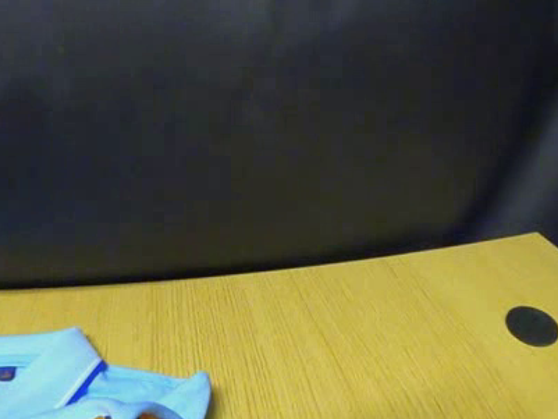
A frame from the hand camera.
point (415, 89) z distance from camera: 0.354 m.
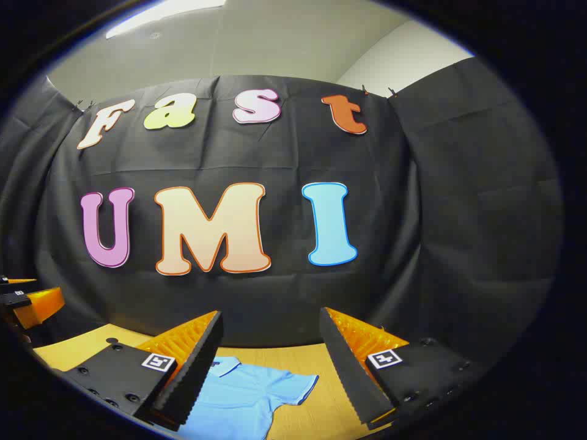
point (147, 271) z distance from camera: 0.462 m.
